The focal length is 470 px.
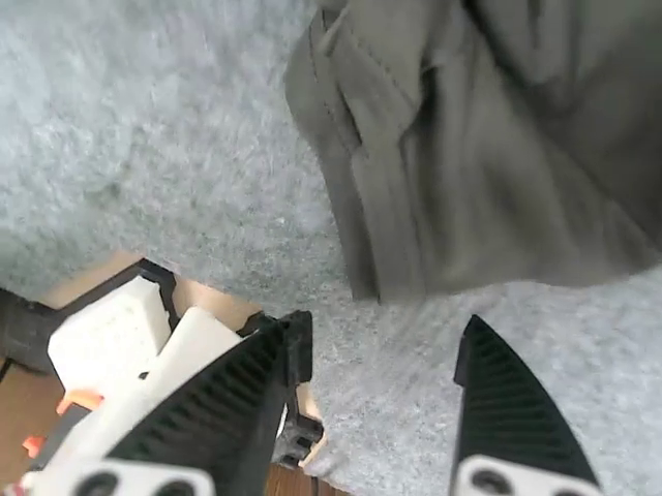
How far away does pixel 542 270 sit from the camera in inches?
7.06

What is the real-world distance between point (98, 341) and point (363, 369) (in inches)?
4.52

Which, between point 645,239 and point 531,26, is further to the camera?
point 645,239

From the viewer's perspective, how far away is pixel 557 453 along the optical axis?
8.1cm

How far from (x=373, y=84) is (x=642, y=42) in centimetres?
8.1

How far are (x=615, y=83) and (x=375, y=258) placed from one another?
0.323ft

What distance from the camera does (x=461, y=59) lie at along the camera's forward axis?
0.476 feet

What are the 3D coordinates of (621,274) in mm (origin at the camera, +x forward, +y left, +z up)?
(177, -106, -10)

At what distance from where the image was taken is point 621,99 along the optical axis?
14.8cm

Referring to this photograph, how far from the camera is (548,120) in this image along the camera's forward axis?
15.3 centimetres

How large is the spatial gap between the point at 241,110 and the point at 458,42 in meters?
0.07

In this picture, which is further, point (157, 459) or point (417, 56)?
point (417, 56)

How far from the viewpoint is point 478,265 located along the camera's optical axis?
18.1 centimetres

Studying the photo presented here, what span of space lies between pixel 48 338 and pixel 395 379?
0.536ft

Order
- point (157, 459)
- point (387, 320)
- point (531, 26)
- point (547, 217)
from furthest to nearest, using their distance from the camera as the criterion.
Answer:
point (387, 320)
point (547, 217)
point (531, 26)
point (157, 459)

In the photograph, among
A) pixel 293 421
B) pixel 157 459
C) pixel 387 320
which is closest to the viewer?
pixel 157 459

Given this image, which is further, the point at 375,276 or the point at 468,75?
the point at 375,276

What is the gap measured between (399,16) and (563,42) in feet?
0.17

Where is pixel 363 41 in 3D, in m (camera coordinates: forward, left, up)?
(0.145, -0.007, 0.064)

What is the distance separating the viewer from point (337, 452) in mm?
244

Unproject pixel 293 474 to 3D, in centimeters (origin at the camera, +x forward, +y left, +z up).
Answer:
(25.6, 2.6, -12.4)

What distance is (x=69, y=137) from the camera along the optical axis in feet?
0.56

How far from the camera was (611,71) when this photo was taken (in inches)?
5.68
